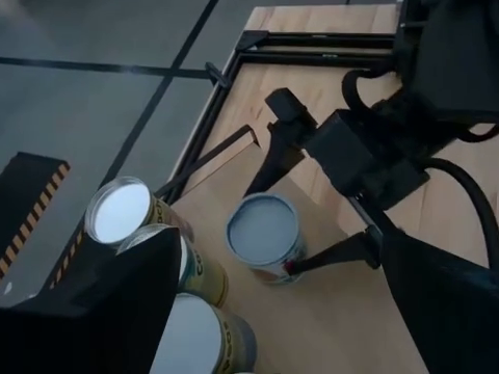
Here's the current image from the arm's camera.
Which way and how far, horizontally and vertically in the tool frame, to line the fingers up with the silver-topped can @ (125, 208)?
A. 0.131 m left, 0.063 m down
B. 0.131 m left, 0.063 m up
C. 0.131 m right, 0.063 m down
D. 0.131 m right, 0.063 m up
A.
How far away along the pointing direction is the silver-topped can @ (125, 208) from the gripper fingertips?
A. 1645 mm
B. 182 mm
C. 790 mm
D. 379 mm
B.
